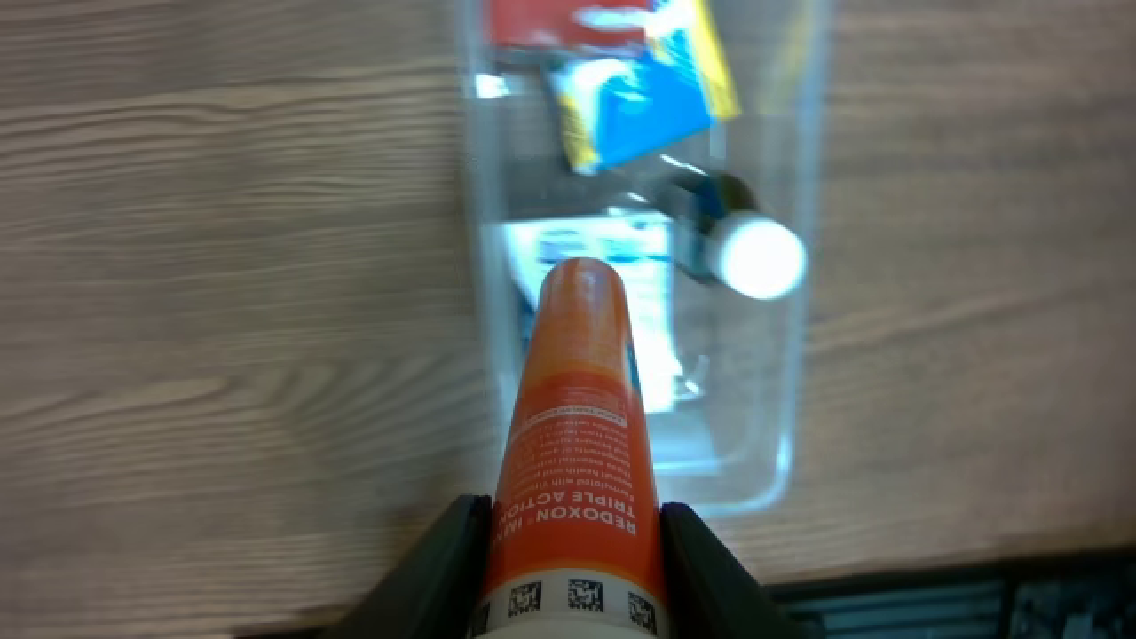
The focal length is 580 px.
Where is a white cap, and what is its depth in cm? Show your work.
Position in the image: (755, 251)
Edges: (710, 233), (801, 278)
Apparent size = √((801 - 710)² + (278 - 233)²) = 102 px
Physical size ≈ 3.8 cm
Distance = focal length · physical size / apparent size = 580 · 3.8 / 102 = 21.6 cm
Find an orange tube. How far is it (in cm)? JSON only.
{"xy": [574, 577], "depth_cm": 6.8}
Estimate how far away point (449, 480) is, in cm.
38.1
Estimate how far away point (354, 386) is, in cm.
35.6
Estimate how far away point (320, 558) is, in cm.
39.8
